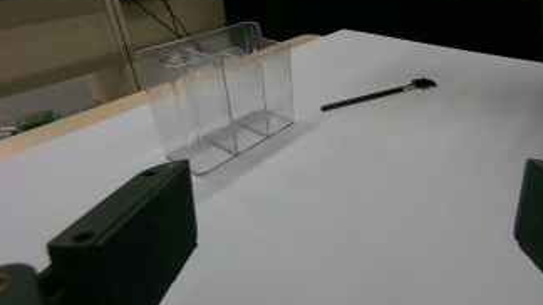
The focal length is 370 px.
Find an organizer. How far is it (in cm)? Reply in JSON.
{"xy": [217, 74], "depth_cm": 29.3}
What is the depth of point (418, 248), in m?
0.245
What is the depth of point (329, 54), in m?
0.602
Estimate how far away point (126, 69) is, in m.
1.602
